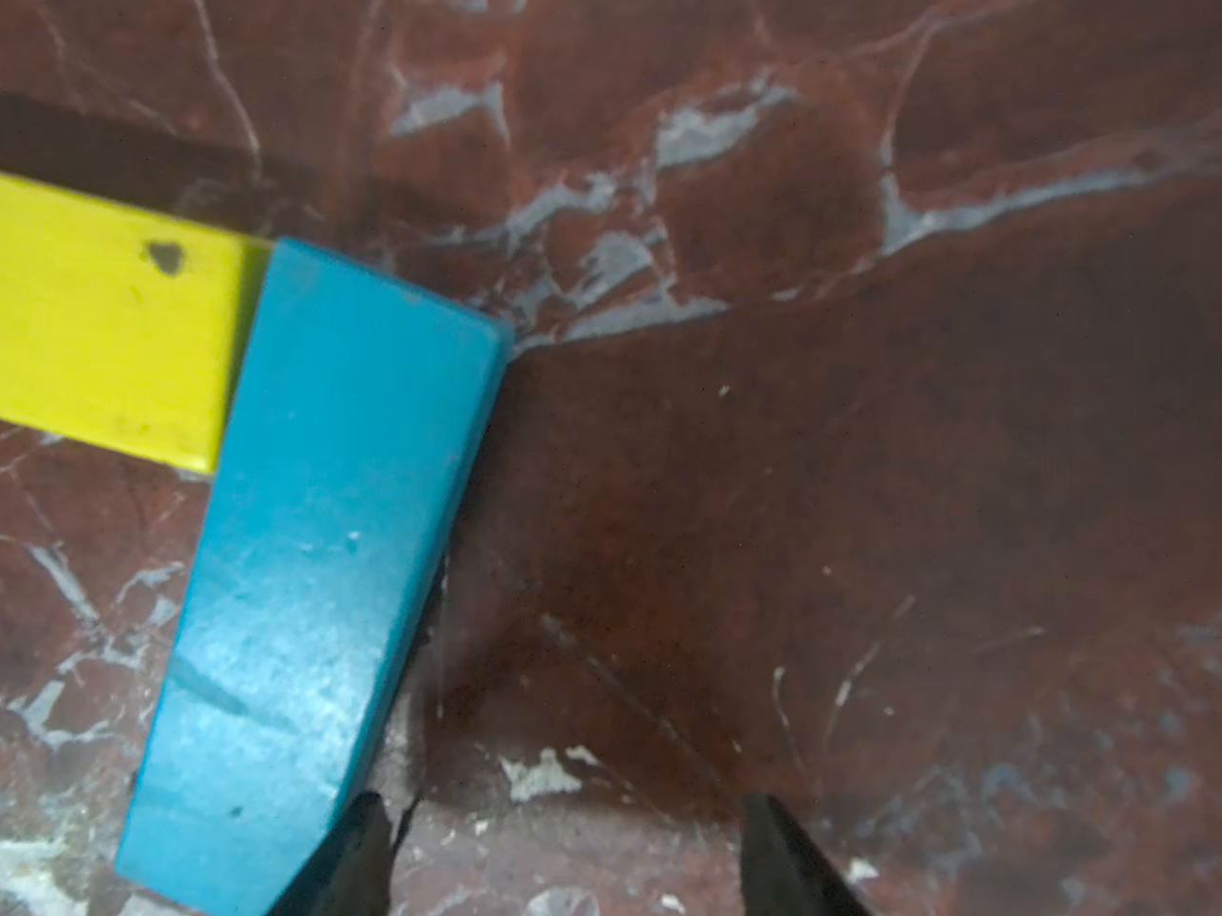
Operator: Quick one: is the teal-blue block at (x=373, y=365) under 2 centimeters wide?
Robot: no
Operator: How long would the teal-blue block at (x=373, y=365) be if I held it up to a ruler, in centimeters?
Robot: around 8.9 centimeters
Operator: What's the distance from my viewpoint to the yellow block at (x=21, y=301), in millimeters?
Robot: around 81 millimeters
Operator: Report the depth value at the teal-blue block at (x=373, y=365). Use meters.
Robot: around 0.079 meters
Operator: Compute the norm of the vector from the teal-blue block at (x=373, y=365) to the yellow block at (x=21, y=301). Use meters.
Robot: around 0.046 meters
